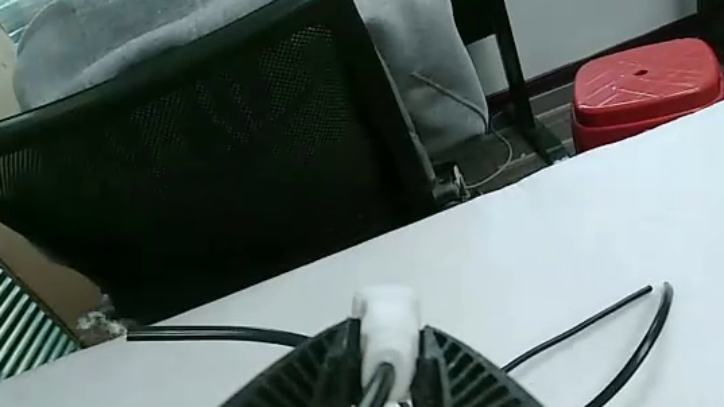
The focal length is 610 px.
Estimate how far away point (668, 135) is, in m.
0.45
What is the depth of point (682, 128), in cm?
45.4
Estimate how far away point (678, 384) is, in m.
0.29
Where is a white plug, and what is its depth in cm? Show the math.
Location: (388, 314)
Endpoints: (360, 343), (418, 343)
Size in pixels = 418 - 360 = 58 px
Actual size ~ 1.2 cm
Depth = focal length * actual size / size in pixels = 610 * 1.2 / 58 = 12.6 cm
